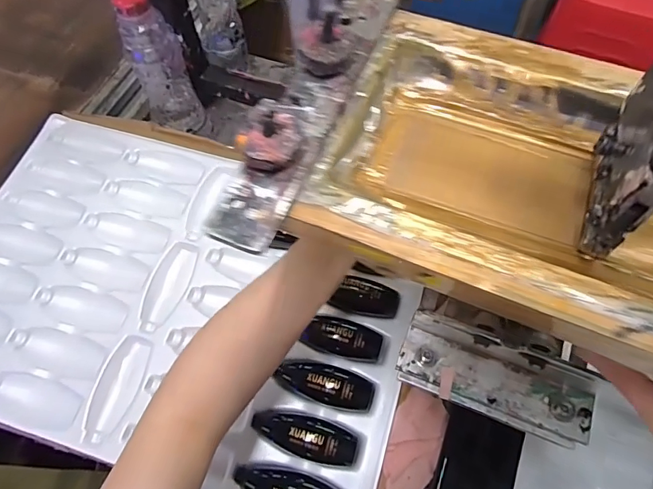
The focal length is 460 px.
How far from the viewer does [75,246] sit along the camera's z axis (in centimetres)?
55.4

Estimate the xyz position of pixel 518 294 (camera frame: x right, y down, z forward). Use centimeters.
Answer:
(8.4, 2.2, 20.0)

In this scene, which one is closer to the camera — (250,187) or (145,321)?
(250,187)

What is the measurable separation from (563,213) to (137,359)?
437 mm

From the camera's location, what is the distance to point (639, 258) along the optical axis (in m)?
0.229

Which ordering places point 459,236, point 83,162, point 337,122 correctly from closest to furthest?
point 459,236 < point 337,122 < point 83,162

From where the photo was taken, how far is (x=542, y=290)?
200mm

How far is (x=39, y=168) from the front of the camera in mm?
610

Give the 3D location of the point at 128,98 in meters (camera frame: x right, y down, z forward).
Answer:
(-0.343, -0.255, 0.795)

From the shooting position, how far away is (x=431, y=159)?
0.861 feet

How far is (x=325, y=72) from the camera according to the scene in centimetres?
24.8

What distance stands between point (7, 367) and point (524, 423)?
0.519 metres

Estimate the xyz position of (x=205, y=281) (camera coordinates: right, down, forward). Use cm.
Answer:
(-13.9, 4.2, 53.0)

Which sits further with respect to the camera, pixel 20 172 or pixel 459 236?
pixel 20 172

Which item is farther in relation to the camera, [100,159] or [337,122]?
[100,159]

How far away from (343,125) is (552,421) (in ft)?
0.836

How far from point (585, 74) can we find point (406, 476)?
37.5cm

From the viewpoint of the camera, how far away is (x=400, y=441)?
0.449 meters

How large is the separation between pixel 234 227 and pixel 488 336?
203 mm

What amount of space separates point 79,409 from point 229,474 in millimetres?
171

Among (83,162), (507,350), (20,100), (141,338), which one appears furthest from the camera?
(20,100)

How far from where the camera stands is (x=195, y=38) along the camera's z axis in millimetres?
604

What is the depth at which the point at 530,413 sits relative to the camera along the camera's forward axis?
32.8cm
